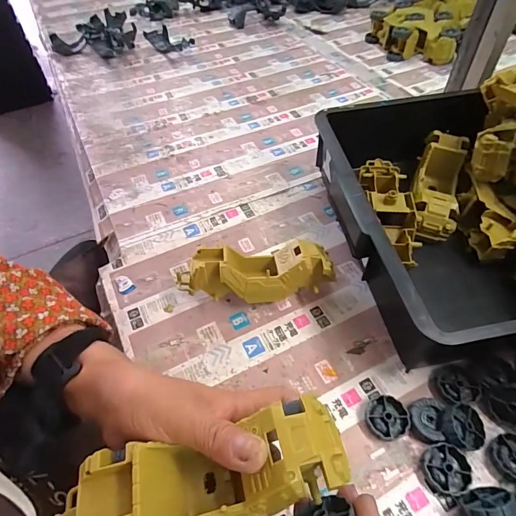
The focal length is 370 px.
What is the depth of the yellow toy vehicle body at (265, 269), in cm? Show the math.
Opposite edges: (176, 281), (333, 267)
Real size ≈ 18.0 cm
Size in the image = sqrt((333 - 176)^2 + (281 - 267)^2) = 158 px
Depth = focal length * real size / size in the image = 370 * 18.0 / 158 = 42.2 cm
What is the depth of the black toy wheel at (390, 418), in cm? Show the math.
Opposite edges: (387, 395), (387, 441)
Real size ≈ 4.4 cm
Size in the image = 441 - 395 = 46 px
Depth = focal length * real size / size in the image = 370 * 4.4 / 46 = 35.4 cm
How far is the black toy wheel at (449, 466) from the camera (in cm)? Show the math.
Opposite edges: (446, 443), (446, 496)
Real size ≈ 4.7 cm
Size in the image = 496 - 443 = 53 px
Depth = focal length * real size / size in the image = 370 * 4.7 / 53 = 32.8 cm
